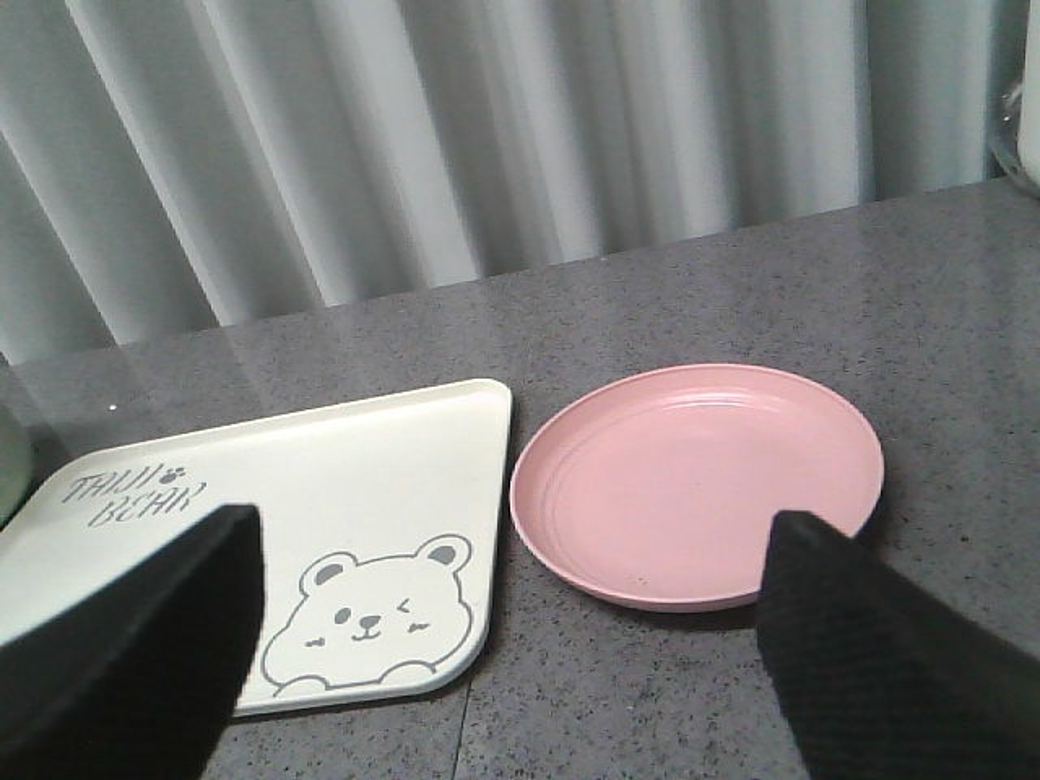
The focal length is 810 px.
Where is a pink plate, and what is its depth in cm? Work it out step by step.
Position in the image: (647, 491)
Endpoints: (511, 487), (879, 487)
Span in pixels = 879 − 511 = 368 px
Physical span ≈ 18.9 cm
Depth = focal length × physical span / span in pixels = 810 × 18.9 / 368 = 41.6 cm
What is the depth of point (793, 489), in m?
0.428
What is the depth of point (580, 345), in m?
0.634
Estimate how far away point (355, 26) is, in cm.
70.2
